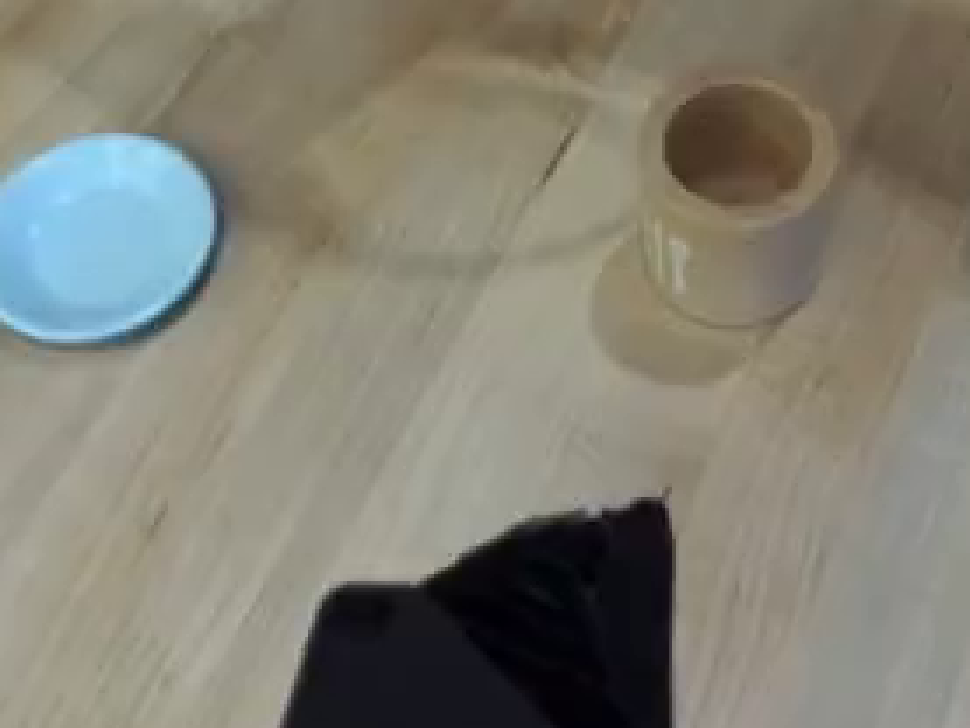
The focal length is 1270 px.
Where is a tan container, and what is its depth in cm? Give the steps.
Pixel: (737, 145)
Edge pixels: (738, 78), (738, 323)
Size in pixels = 323 - 78 = 245 px
True size ≈ 7.3 cm
Depth = focal length × true size / size in pixels = 1270 × 7.3 / 245 = 37.8 cm
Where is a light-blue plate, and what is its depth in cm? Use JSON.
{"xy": [99, 222], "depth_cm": 42.4}
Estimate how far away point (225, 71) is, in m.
0.46
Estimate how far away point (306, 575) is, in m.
0.38
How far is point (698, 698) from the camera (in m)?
0.36
